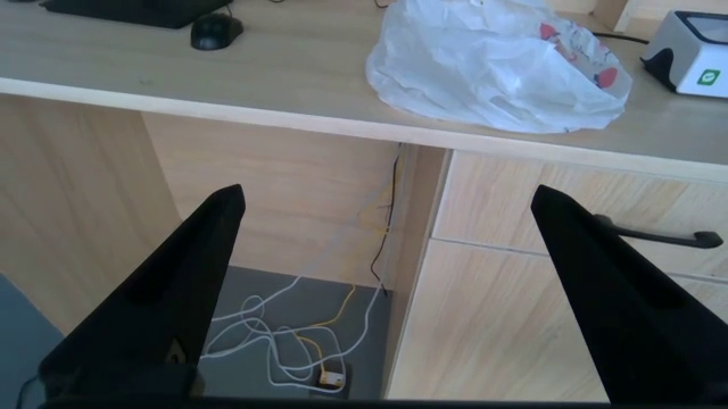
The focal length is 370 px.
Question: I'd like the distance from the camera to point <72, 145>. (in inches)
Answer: 31.2

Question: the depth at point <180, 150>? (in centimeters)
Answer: 103.1

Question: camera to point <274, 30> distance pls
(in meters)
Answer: 0.560

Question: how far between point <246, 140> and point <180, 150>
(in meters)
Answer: 0.209

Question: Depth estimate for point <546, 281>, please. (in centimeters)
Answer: 49.2

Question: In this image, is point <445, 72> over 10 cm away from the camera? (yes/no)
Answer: yes

